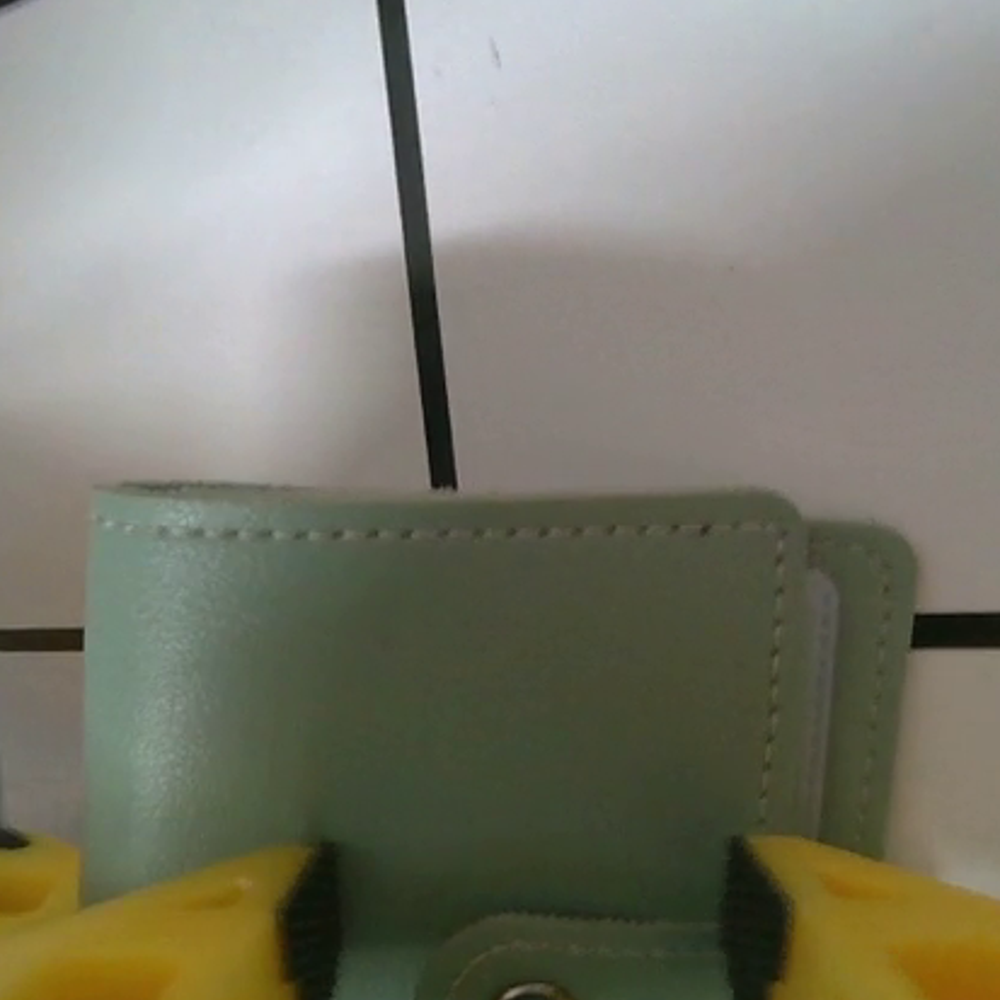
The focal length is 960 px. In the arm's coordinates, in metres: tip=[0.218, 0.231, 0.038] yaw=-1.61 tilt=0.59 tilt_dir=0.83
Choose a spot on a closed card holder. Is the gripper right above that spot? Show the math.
Closed card holder: pixel (439, 674)
Spot straight below the gripper: (531, 891)
Offset right in the image ≈ -0.006 m
Offset up in the image ≈ 0.022 m
Image right, in the arm's axes = (cos(yaw), sin(yaw)) = (cos(-1.61), sin(-1.61)) = (-0.039, -0.999)
Image up, in the arm's axes = (-sin(yaw), cos(yaw)) = (0.999, -0.039)
Move = offset right × image right + offset up × image up = -0.006 × (-0.039, -0.999) + 0.022 × (0.999, -0.039) = (0.022, 0.005) m
Target = tip + move = (0.218, 0.231) + (0.022, 0.005) = (0.240, 0.236) m
Length of the move = √(0.022² + 0.005²) = 0.023 m
Lined up (within 0.02 m)? 0.023 ≥ 0.02, so no
